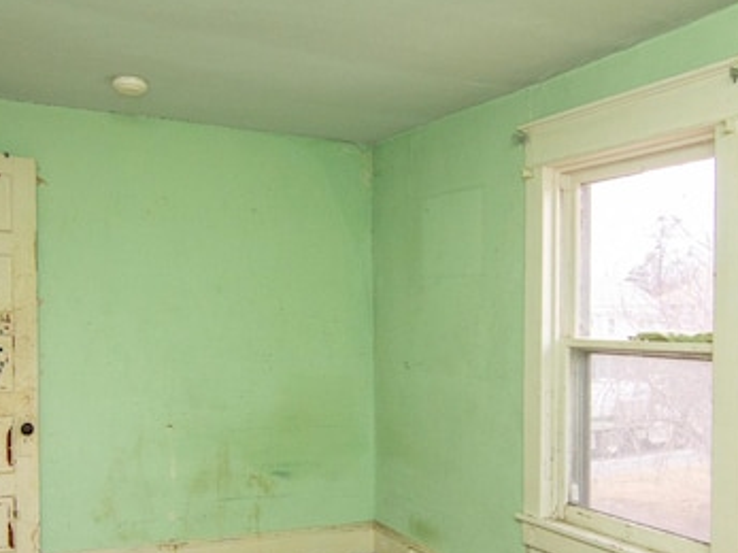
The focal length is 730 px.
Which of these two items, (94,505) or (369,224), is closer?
(94,505)

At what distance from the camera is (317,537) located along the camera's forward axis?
424 cm

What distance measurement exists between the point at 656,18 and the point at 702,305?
101 centimetres

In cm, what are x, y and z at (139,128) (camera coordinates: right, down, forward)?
(-123, -79, 388)

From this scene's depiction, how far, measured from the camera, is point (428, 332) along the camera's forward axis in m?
3.99

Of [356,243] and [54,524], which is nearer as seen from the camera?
[54,524]

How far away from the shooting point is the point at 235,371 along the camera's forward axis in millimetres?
4107

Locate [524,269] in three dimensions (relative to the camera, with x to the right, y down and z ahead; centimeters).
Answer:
(69, -3, 333)

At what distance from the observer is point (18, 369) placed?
3473mm

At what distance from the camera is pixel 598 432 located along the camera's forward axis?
3110 mm

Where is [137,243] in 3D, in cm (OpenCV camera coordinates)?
(-125, -17, 387)

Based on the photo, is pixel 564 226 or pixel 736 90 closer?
pixel 736 90

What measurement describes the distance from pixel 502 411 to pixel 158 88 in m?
2.20

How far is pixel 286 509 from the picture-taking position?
13.7 ft

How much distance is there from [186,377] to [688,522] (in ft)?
8.36

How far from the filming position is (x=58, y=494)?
3.59 meters

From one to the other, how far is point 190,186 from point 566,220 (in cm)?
201

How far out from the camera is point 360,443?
14.5 feet

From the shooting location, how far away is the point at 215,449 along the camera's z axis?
4.02 metres

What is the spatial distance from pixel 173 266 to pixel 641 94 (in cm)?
245

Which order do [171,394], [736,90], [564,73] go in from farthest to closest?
[171,394] → [564,73] → [736,90]

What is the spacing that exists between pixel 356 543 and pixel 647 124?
9.45ft

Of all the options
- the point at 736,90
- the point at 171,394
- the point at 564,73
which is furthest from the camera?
the point at 171,394
